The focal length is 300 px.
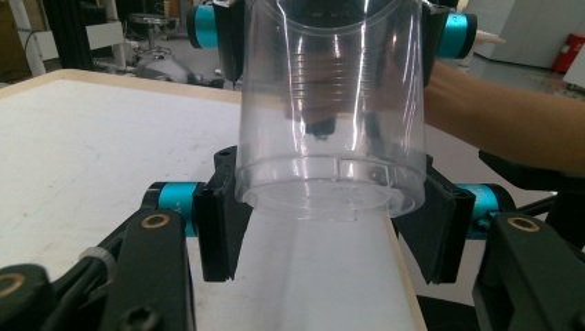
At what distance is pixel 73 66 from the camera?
3.766ft

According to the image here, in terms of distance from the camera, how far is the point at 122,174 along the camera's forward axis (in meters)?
0.302

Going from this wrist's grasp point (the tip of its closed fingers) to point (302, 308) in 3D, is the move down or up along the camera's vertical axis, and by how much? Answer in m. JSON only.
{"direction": "down", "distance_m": 0.091}

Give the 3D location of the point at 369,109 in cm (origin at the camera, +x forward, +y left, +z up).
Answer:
(7.7, -2.0, 1.4)

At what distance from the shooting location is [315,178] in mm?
74

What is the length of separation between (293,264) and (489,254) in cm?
18.0

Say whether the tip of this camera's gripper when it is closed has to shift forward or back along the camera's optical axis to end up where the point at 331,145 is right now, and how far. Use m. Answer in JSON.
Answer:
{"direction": "back", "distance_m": 0.038}

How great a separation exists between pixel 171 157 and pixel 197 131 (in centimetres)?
7.4

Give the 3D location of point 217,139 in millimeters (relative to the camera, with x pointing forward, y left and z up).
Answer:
(393, 99, 33)

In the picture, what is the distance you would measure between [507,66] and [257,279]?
19.082 ft

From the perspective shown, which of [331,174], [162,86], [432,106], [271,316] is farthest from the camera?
[162,86]

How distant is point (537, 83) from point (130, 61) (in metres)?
4.852

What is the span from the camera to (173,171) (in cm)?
31.8

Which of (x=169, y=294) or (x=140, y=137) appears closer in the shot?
(x=169, y=294)

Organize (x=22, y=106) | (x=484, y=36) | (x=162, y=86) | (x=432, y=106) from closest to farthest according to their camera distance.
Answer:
(x=432, y=106), (x=22, y=106), (x=162, y=86), (x=484, y=36)

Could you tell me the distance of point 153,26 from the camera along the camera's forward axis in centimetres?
269.2

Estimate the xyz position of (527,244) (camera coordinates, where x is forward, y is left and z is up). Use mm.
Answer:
(62, -49, -17)

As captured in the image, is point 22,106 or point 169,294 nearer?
point 169,294

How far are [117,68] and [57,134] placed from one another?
7.897ft

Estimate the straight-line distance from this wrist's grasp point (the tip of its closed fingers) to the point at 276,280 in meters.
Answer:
0.134

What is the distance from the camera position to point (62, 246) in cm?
22.0

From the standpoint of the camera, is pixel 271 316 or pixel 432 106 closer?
pixel 271 316

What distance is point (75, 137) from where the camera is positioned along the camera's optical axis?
35.0 centimetres

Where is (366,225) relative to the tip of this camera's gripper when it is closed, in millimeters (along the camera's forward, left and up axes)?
(175, -61, -50)

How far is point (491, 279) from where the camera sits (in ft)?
0.235

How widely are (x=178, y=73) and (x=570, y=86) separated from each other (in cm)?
506.8

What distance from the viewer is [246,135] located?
8.3 centimetres
